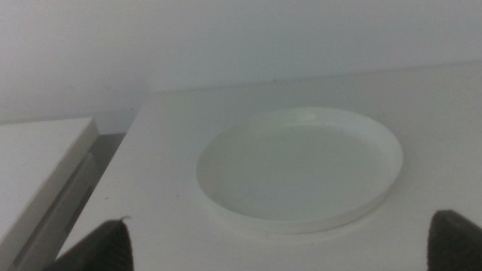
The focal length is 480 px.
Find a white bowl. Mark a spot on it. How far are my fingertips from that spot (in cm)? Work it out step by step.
Where the fingertips would meet: pixel (280, 253), depth ≈ 11.9 cm
White bowl: pixel (299, 169), depth ≈ 44.7 cm
Forward = object depth - fingertip depth = 44.7 - 11.9 = 32.8 cm
Right of the fingertips ≈ 2.9 cm
Down from the fingertips ≈ 0.8 cm
Distance = sqrt(forward^2 + right^2 + down^2) = sqrt(32.8^2 + 2.9^2 + 0.8^2) = 32.9 cm
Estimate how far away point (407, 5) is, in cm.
57.6
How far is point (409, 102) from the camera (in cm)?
53.9
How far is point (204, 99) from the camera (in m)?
0.611
